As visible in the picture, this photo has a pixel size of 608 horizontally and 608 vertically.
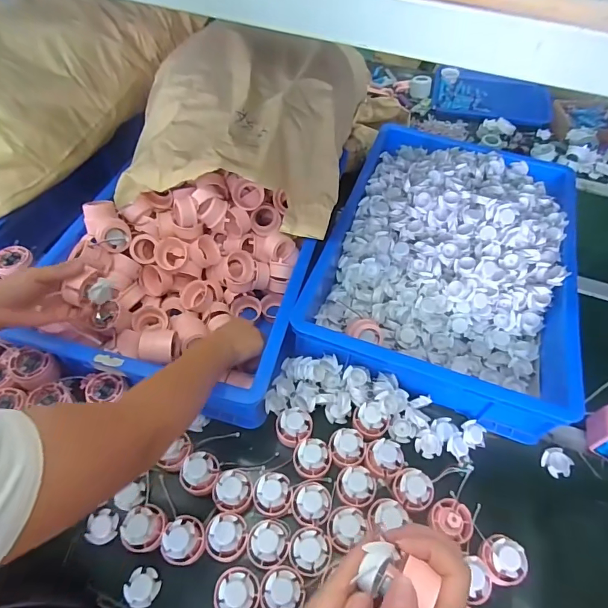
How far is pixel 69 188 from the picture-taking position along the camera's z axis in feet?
2.611

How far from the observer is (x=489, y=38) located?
31.5cm

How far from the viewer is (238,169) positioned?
2.019 feet

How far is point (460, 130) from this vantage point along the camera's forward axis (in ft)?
3.673

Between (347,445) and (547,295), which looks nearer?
(347,445)

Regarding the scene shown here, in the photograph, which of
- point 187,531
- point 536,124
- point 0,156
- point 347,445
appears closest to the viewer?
point 187,531

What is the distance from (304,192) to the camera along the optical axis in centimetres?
68.9

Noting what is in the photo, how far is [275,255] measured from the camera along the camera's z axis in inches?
27.87

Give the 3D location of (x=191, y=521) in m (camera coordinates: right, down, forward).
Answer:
(-0.145, 0.281, 0.541)

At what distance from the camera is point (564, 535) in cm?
57.4

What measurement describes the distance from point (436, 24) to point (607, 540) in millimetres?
670

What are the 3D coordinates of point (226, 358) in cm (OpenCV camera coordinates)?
(-10.3, 7.2, 55.6)

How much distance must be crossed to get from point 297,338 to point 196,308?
186 mm

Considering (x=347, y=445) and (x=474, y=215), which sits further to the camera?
(x=474, y=215)

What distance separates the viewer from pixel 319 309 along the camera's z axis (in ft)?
2.356

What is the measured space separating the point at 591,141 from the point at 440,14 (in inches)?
38.27

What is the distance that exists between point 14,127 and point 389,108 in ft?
2.626

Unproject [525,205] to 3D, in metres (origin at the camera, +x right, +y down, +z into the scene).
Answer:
(0.402, -0.178, 0.757)

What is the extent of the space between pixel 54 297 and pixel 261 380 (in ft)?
0.910

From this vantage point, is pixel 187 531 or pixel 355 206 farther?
pixel 355 206

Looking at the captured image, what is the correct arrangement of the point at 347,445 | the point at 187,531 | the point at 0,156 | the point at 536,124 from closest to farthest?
the point at 187,531, the point at 347,445, the point at 0,156, the point at 536,124

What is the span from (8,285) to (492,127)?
1132 millimetres

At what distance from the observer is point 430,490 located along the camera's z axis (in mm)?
569
